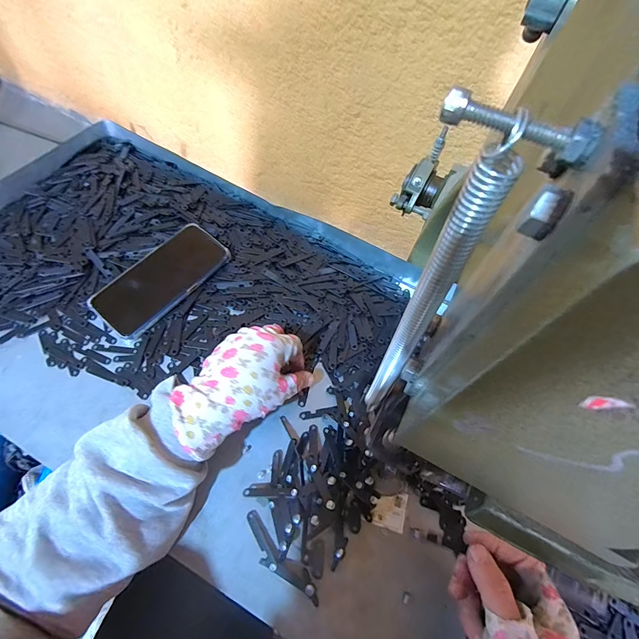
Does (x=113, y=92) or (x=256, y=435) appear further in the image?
(x=113, y=92)

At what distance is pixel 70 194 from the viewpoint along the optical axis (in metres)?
0.49

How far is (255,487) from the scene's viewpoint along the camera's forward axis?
0.34 meters

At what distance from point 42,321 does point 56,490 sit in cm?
23.2

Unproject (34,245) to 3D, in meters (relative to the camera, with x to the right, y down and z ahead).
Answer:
(-0.367, -0.095, 0.450)

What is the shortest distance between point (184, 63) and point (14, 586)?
1.53 m

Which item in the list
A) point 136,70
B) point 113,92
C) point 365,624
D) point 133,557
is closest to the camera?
point 133,557

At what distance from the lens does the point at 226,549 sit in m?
0.31

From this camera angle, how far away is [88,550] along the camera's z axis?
254mm

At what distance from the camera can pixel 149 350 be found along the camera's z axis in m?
0.40

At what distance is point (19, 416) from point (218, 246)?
276 millimetres

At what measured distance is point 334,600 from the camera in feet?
0.99

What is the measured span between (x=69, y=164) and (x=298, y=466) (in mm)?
536

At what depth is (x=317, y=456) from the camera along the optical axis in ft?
1.17

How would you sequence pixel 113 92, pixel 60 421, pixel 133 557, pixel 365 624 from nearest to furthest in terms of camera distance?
pixel 133 557, pixel 365 624, pixel 60 421, pixel 113 92

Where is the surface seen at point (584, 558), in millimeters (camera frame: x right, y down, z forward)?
(115, 103, 152)

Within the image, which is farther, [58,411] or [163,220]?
[163,220]

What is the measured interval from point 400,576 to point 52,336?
1.457ft

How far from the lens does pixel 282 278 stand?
1.507ft

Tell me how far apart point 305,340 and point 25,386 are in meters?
0.30

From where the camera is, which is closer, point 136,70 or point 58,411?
point 58,411

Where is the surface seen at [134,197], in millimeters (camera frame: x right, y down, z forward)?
(-261, -172, 494)

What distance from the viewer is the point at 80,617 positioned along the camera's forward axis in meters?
0.26
